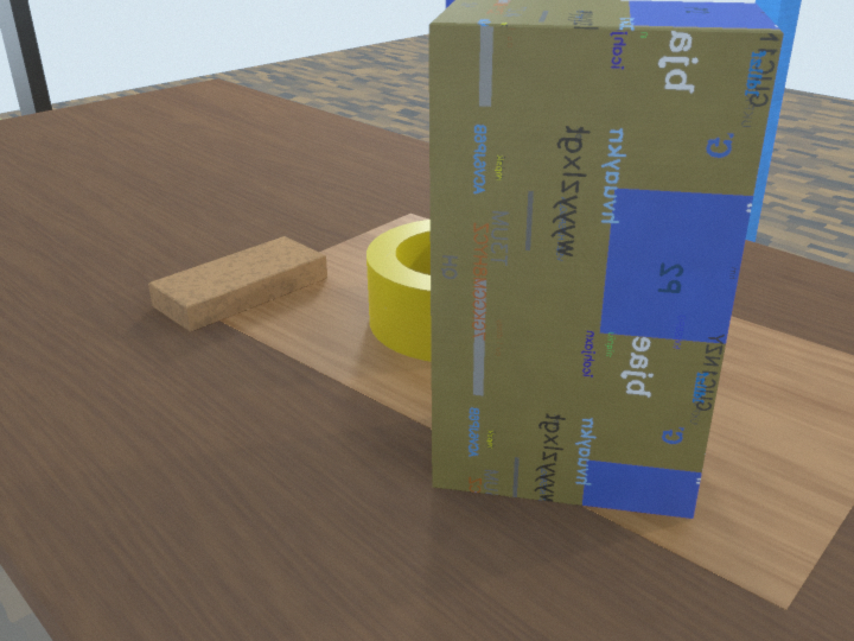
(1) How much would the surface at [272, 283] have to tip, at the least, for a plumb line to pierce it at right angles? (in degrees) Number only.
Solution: 89
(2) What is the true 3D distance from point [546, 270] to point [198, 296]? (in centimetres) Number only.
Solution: 28.4
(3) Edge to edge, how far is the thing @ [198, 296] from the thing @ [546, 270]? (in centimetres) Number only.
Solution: 18.2
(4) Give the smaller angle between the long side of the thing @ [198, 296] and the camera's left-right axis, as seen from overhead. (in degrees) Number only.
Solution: 44
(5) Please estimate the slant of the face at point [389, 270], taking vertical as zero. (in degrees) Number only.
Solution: 90
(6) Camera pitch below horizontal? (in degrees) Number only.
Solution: 29
